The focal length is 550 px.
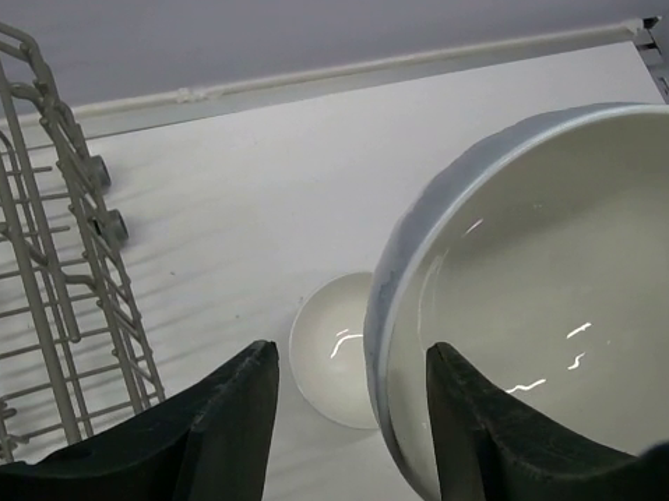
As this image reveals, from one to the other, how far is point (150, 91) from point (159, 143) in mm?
55

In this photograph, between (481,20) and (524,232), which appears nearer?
(524,232)

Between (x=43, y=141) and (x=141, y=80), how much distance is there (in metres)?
0.10

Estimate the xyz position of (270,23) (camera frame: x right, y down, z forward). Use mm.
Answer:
(-55, -199, 498)

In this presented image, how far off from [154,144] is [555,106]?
40.8cm

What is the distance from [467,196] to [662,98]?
62.8 cm

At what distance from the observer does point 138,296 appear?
1.515ft

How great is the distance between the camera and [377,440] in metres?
0.43

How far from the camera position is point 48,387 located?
1.367ft

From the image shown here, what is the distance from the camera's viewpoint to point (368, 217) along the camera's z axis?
0.51 m

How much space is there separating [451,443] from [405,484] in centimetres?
35.8

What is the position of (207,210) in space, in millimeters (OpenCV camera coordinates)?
(-112, -35, 497)

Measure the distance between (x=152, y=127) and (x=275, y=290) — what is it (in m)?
0.20

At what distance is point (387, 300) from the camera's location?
0.384 ft

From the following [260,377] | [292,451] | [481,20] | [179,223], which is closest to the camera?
[260,377]

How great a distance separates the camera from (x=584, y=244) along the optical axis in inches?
6.69

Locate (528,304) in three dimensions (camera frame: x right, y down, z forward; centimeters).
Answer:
(6.3, 1.8, 17.3)

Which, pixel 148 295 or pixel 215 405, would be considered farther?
pixel 148 295

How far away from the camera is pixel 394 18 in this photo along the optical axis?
0.54 meters

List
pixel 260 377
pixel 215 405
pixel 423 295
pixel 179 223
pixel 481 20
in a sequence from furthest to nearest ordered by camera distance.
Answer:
pixel 481 20 > pixel 179 223 > pixel 423 295 > pixel 260 377 > pixel 215 405

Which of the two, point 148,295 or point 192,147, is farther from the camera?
point 192,147

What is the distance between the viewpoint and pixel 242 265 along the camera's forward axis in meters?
0.48

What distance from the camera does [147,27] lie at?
0.47m
